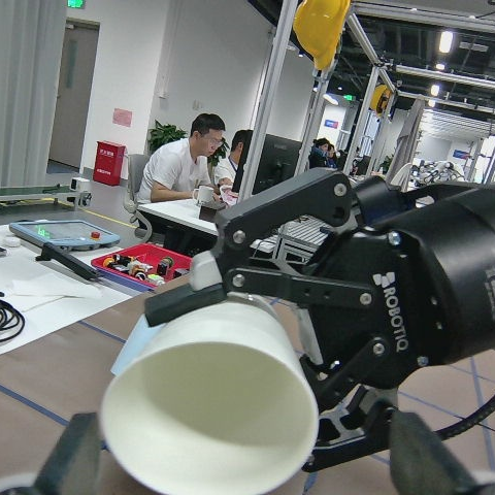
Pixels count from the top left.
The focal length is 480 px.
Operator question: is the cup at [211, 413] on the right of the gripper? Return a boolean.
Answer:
false
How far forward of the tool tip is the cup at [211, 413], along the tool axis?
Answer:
Counting only the direction the gripper points, the cup at [211, 413] is ahead of the jaw tips by 3.5 cm.
